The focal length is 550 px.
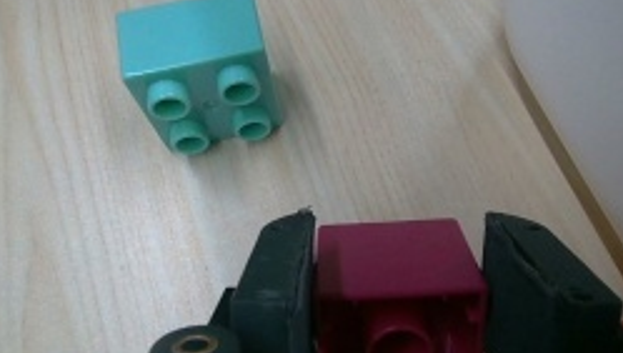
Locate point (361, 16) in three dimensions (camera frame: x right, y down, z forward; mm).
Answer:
(15, -47, 163)

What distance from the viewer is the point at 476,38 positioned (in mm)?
156

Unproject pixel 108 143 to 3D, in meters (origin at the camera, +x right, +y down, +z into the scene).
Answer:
(-0.054, -0.008, 0.151)

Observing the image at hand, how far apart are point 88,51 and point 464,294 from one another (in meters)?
0.132

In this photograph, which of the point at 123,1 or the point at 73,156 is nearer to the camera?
the point at 73,156

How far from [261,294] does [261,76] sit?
0.068 metres

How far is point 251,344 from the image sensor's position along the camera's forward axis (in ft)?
0.231

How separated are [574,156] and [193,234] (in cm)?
9.3

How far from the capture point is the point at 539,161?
137 millimetres

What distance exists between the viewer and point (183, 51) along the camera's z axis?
0.402ft

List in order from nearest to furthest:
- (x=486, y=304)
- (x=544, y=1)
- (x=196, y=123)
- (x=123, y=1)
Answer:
(x=486, y=304), (x=544, y=1), (x=196, y=123), (x=123, y=1)

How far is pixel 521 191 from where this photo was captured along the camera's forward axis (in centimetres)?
13.4

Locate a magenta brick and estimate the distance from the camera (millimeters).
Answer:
(399,319), 85 millimeters

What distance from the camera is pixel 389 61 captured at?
0.155 m

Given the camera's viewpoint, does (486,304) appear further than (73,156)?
No

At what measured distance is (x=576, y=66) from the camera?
0.110 m

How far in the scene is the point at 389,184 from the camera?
0.138 metres

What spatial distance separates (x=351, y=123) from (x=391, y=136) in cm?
1.1
